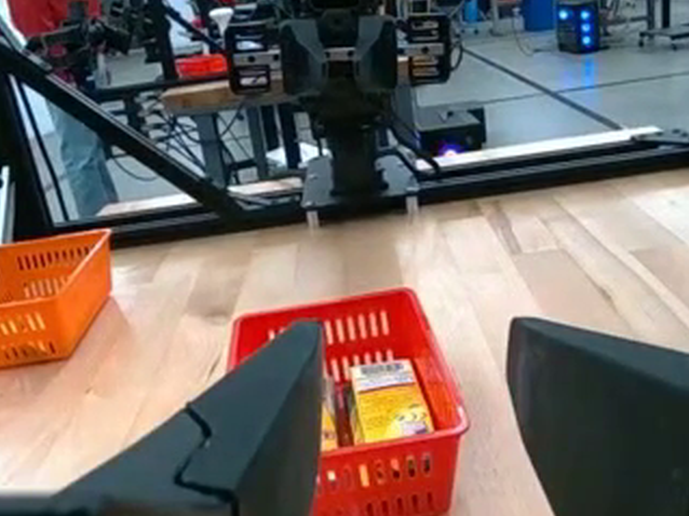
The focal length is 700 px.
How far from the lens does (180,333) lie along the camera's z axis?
55.4 centimetres

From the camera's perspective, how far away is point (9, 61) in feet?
2.247

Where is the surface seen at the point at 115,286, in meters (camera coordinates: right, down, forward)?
(-0.215, 0.026, 0.665)

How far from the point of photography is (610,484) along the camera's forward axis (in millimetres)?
75

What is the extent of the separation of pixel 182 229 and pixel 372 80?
11.80 inches

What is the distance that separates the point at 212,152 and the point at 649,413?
2.087 metres

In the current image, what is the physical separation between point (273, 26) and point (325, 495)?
396 millimetres

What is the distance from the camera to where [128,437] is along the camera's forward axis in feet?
1.432

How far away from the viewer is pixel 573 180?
0.749 meters

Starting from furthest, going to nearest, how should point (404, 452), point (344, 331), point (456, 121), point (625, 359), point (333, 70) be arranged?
point (456, 121) > point (333, 70) > point (344, 331) > point (404, 452) > point (625, 359)

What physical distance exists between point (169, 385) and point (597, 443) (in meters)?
0.437

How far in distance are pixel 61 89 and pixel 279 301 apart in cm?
32.4

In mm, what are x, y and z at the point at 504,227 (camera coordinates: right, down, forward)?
(152, -29, 664)

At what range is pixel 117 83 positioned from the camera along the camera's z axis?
7.336ft

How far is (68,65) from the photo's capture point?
1.932m

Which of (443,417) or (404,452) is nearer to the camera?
(404,452)

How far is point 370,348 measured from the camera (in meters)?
0.442

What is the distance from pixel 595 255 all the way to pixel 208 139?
5.316 feet

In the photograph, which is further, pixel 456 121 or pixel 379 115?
pixel 456 121

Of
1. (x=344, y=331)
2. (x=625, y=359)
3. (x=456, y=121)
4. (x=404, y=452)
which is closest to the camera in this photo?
(x=625, y=359)

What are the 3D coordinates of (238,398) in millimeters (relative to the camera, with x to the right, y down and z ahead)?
(-12, 15, 78)

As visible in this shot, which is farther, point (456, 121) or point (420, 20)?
point (456, 121)

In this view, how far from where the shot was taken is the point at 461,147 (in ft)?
8.480
